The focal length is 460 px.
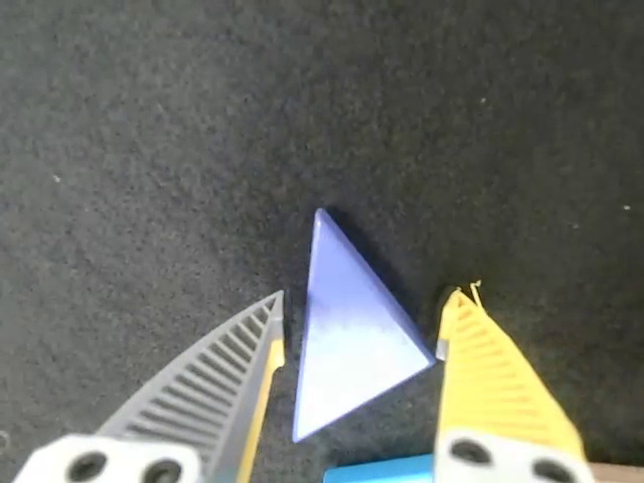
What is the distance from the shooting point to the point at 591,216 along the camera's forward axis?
0.10 metres

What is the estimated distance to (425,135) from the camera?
3.76 inches

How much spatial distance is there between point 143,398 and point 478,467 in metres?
0.06

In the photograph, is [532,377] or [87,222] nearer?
[532,377]

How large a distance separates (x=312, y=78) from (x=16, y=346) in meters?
0.11

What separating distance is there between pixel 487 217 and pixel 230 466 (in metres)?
0.07

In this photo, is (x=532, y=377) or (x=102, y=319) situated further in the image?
(x=102, y=319)

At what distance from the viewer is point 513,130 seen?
0.303 ft

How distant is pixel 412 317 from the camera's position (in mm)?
109

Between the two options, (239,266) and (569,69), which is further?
(239,266)

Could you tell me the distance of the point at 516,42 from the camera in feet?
0.29

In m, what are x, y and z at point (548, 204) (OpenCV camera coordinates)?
(0.049, -0.006, 0.096)

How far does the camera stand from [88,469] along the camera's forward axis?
0.236 ft

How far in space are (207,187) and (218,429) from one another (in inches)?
2.07

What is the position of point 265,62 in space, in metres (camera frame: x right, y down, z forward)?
(-0.010, -0.036, 0.096)

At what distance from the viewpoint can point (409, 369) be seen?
109 mm

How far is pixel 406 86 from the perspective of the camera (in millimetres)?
93

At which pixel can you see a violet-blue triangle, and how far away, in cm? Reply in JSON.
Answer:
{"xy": [347, 337], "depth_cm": 10.9}
